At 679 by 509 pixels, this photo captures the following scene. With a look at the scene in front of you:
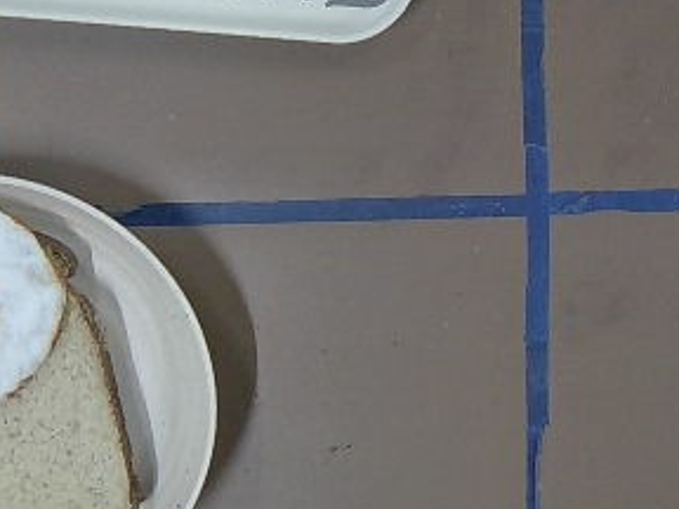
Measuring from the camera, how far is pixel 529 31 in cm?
46.6

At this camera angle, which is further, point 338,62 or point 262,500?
point 262,500

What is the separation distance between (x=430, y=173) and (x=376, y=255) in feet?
0.14

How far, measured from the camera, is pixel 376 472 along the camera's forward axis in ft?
1.66

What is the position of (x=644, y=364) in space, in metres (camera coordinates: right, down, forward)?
(0.138, 0.050, 0.488)

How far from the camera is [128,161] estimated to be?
1.611 feet

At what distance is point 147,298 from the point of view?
0.49m

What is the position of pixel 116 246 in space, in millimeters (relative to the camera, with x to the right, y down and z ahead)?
(-94, -4, 482)

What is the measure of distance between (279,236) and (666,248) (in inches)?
6.78

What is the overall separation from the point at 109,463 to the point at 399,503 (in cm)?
12.9

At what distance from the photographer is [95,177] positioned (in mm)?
494

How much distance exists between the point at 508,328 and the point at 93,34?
222mm

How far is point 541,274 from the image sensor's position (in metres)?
0.48

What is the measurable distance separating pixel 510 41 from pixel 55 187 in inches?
8.20

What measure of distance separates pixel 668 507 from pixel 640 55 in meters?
0.21

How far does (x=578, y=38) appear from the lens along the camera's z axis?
46.5cm

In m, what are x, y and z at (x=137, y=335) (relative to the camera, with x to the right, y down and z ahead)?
(-0.088, 0.035, 0.499)

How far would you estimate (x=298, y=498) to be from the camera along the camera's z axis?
1.681 feet

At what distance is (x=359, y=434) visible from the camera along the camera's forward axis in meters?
0.50
